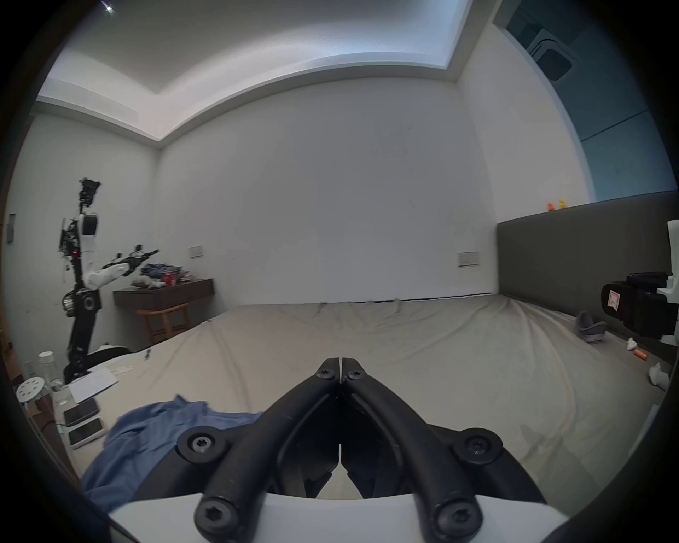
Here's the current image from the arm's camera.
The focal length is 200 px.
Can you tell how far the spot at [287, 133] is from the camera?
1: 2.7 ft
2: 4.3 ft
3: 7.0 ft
2
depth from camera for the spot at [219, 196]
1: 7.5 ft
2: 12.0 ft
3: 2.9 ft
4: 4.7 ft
4
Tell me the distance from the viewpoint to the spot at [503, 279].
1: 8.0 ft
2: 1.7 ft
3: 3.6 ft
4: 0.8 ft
3
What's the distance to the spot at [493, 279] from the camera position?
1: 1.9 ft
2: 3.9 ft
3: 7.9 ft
2
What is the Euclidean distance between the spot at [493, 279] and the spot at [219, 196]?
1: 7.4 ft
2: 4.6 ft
1
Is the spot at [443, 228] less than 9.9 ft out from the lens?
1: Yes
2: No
1
